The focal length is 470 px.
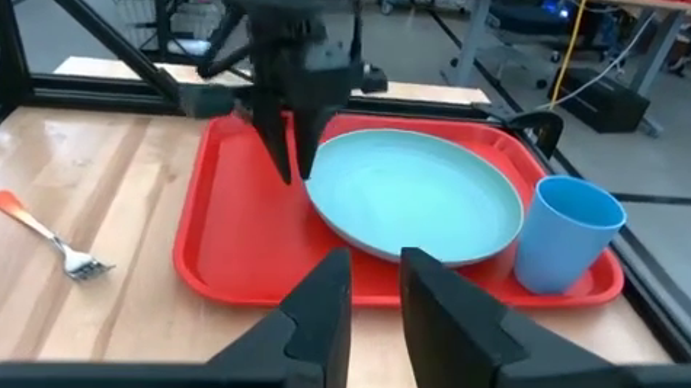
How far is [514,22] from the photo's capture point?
3.069 meters

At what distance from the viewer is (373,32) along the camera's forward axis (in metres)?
3.661

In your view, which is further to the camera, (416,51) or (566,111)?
(416,51)

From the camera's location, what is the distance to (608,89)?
9.078 feet

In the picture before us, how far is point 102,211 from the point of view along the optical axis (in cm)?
47.8

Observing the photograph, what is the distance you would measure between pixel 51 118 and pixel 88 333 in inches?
14.71

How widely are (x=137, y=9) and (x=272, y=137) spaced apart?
8.234 feet

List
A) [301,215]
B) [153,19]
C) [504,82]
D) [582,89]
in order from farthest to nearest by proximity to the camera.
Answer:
1. [504,82]
2. [582,89]
3. [153,19]
4. [301,215]

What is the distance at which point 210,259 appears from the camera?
17.44 inches

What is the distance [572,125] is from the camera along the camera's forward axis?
9.143 ft

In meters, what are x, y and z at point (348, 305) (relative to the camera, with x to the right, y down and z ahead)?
(0.000, 0.020, 0.085)

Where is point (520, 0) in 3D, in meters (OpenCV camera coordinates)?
(1.150, -1.279, 3.128)

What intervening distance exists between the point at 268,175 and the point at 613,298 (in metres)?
0.386

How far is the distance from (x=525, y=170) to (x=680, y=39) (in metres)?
3.895

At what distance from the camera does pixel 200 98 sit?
1.181 ft

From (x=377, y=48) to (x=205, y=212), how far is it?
3072mm

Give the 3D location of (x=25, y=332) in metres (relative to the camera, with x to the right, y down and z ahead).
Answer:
(-0.249, 0.107, 0.355)

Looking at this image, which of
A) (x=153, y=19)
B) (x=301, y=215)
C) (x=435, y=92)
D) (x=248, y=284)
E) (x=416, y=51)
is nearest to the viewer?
(x=248, y=284)

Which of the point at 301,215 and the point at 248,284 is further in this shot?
the point at 301,215

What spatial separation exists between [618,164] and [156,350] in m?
2.637

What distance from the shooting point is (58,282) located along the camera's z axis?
398 mm

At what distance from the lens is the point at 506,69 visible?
132.12 inches

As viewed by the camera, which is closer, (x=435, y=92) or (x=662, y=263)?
(x=435, y=92)
